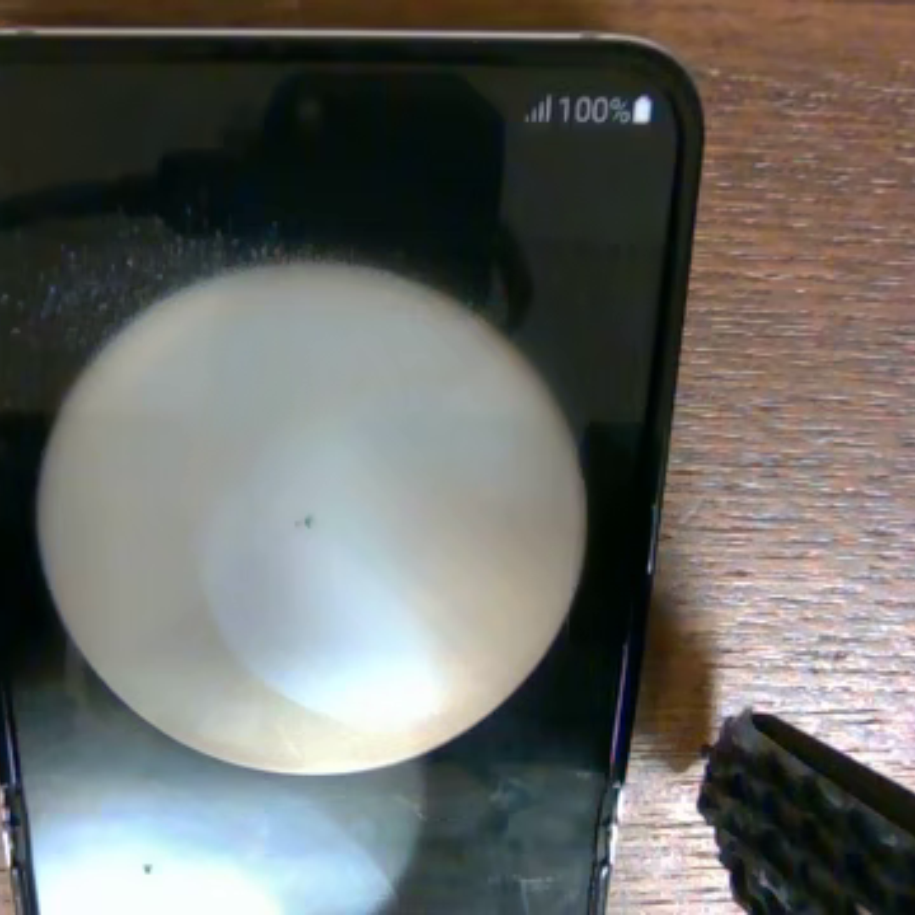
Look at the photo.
- Where along the depth axis is the phone at pixel (x=151, y=161), counting from the camera?
- 0.075 meters.
- Determine the lateral and vertical displacement of the end effector required to align it with the phone at pixel (x=151, y=161) in the end effector's frame.
- Left 0.017 meters / up 0.063 meters.
